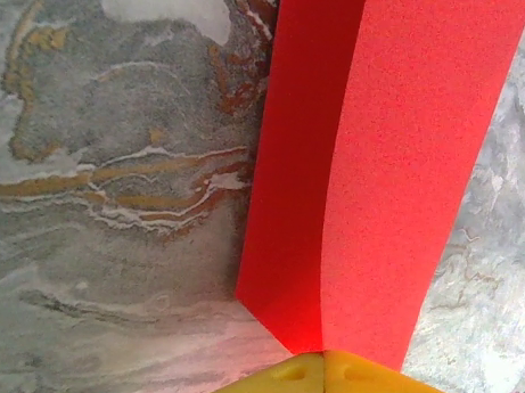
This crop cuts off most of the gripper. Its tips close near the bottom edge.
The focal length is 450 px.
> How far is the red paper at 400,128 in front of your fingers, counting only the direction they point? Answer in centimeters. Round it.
2 cm
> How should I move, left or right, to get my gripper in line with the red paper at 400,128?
Right
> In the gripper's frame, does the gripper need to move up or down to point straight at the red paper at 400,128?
Up
